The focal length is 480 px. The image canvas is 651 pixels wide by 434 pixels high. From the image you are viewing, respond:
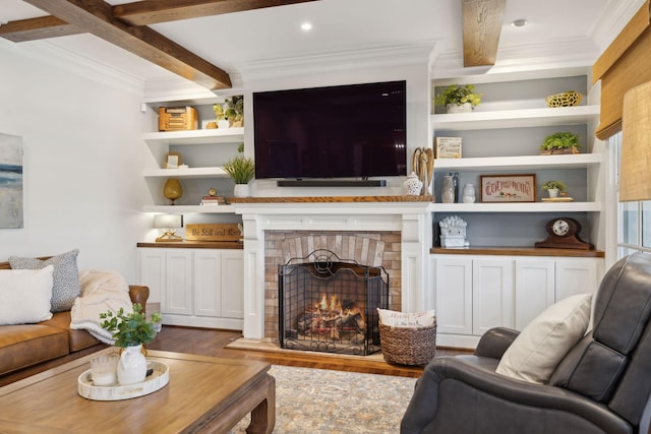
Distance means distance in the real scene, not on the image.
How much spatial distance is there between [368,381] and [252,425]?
3.51 ft

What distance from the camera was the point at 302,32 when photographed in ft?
11.9

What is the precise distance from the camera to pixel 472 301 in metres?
4.01

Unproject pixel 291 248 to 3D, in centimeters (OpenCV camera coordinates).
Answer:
(-31, 28, 431)

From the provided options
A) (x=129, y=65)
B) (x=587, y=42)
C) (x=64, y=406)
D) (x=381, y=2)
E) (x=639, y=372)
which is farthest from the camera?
(x=129, y=65)

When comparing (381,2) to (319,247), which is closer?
(381,2)

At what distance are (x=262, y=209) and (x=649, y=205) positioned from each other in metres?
2.87

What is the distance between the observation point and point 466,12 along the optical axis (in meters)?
2.98

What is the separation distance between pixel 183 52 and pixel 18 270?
6.79 feet

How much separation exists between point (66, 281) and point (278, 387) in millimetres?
1798

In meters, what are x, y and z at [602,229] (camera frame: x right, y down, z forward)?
(2.18, 0.10, 3.76)

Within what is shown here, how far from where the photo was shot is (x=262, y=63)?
424 cm

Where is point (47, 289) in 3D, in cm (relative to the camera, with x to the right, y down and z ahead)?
(-193, 50, 331)

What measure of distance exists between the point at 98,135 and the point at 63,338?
6.90ft

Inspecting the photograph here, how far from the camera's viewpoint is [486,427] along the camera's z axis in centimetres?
176

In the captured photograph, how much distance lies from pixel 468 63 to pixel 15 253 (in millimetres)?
3904

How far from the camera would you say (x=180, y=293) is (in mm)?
4844

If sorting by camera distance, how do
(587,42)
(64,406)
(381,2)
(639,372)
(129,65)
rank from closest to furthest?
(639,372) < (64,406) < (381,2) < (587,42) < (129,65)

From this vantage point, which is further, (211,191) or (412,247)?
(211,191)

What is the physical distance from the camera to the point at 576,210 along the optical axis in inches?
154

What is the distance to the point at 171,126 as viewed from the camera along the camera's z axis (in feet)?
16.6

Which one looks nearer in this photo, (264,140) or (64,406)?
(64,406)

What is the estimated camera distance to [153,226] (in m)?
5.24
